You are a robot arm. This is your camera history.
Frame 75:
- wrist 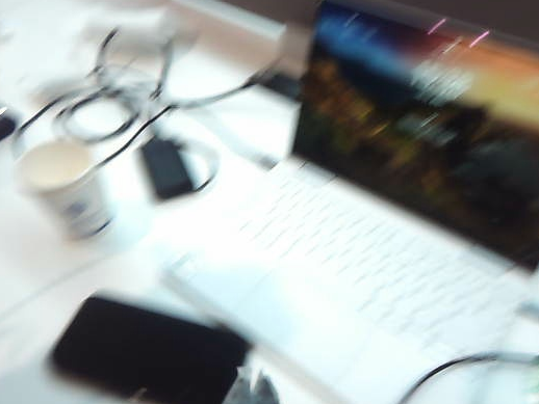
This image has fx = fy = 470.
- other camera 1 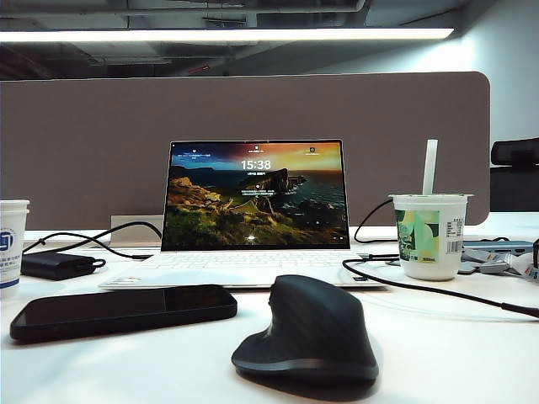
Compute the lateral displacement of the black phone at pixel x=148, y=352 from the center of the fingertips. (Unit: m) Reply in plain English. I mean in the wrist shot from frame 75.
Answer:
0.12 meters left, more or less.
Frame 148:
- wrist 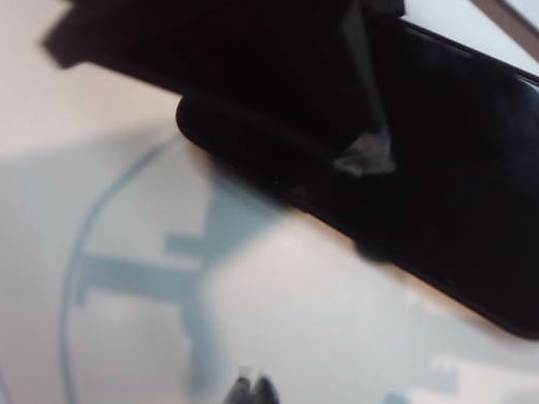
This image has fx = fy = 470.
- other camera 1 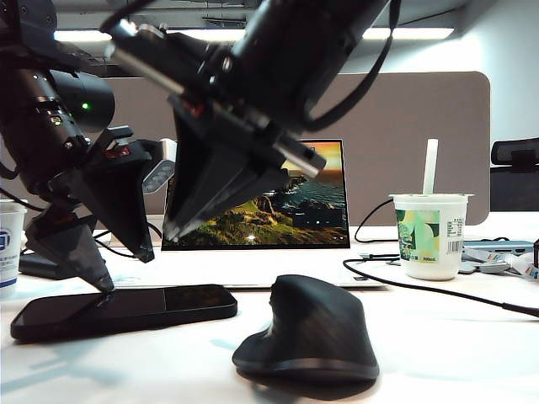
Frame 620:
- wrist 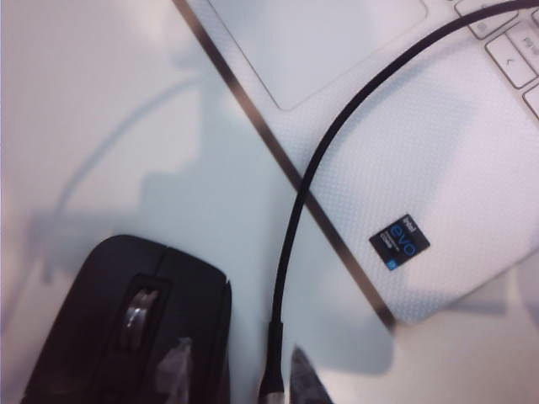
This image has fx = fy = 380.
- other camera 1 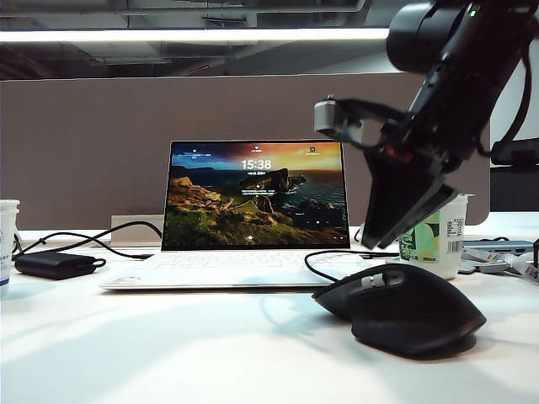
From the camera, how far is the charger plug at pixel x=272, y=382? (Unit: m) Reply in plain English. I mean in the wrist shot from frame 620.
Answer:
About 0.14 meters from the camera.
